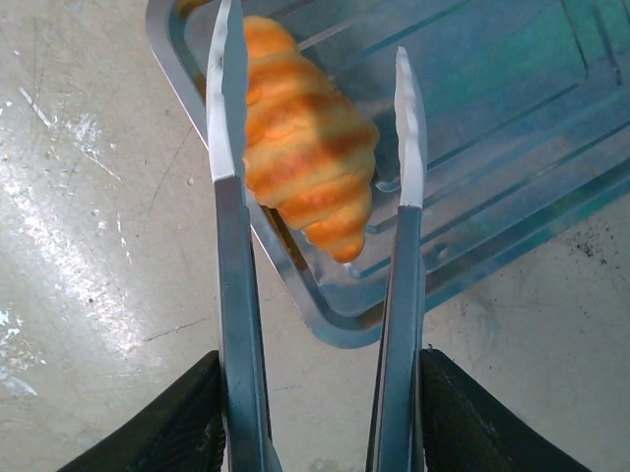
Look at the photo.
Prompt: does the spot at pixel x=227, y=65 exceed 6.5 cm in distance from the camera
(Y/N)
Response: Y.

